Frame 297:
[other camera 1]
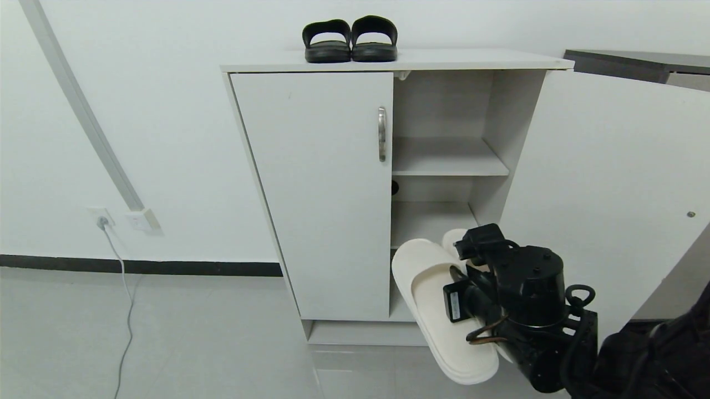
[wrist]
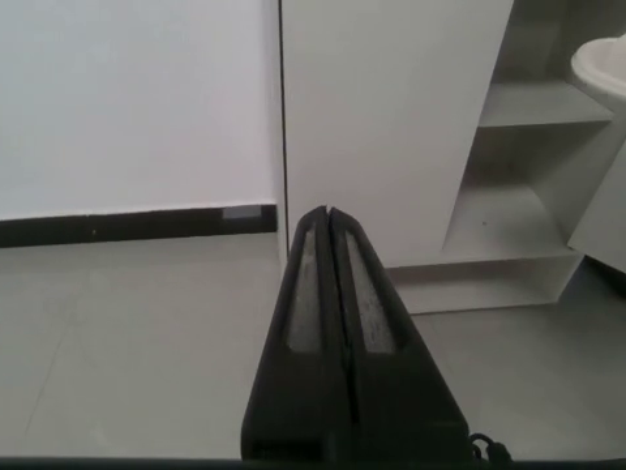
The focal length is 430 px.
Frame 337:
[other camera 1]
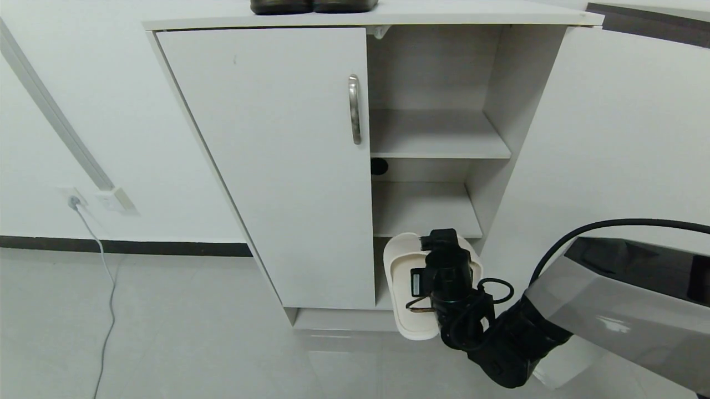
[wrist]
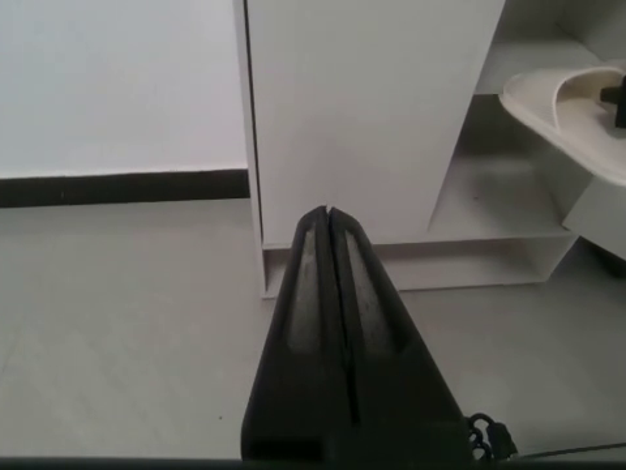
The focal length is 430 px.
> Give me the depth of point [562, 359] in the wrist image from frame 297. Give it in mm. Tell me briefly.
Depth: 813 mm.
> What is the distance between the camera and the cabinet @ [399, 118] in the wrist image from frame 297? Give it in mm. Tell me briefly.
571 mm or so.
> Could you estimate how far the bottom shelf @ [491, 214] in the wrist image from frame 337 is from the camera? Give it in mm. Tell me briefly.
760 mm, roughly.
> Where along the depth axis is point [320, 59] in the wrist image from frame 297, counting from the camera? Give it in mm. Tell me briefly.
Approximately 504 mm.
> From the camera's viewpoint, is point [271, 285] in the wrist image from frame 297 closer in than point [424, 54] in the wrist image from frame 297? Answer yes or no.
no
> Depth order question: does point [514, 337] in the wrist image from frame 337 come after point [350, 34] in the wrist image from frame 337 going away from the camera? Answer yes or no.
yes
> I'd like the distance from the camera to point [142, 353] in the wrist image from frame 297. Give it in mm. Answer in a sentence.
I'd estimate 769 mm.
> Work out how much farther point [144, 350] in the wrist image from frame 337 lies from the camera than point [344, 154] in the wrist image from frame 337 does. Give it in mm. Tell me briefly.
148 mm farther.
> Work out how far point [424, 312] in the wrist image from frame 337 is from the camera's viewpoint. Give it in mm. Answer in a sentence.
Its depth is about 797 mm.
